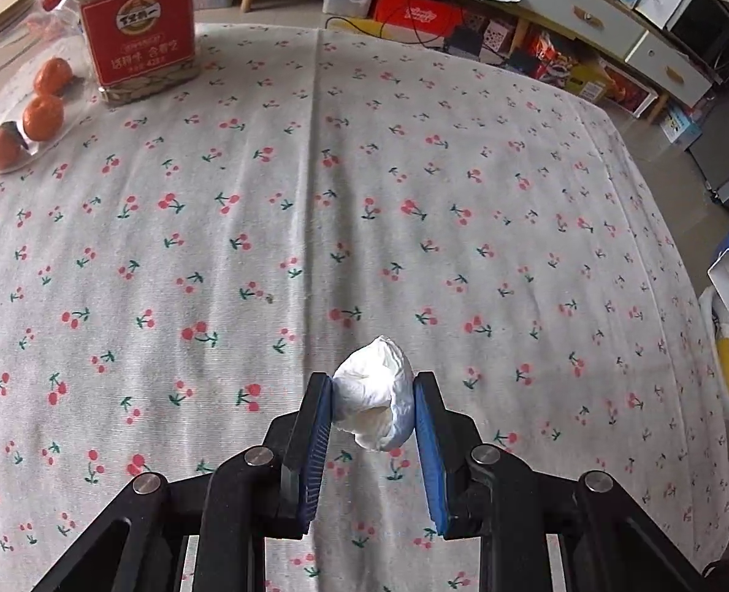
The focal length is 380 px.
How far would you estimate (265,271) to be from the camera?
0.648 ft

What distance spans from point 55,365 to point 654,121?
2.04 metres

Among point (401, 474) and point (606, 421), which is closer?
point (401, 474)

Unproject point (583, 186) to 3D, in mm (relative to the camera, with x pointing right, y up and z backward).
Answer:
(204, 102, -298)

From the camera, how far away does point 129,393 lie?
15.6cm

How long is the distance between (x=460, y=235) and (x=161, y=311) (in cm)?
18.7

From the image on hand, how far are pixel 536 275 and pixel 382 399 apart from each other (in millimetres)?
178

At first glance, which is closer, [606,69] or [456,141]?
[456,141]

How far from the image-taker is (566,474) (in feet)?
0.61

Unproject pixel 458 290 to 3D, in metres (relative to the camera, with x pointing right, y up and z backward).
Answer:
(0.056, 0.003, -0.222)

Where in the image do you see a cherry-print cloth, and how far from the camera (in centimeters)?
[324,218], 21.8 centimeters

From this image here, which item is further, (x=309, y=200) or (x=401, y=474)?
(x=309, y=200)

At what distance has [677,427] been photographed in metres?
0.21

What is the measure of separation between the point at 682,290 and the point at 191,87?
499 mm

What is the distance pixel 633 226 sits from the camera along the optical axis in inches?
11.60

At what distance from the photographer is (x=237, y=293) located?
0.19 metres

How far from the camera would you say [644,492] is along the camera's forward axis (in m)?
0.19

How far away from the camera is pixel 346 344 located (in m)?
0.19

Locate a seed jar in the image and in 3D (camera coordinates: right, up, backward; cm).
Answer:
(137, 34), at (-16.3, 18.3, -18.1)
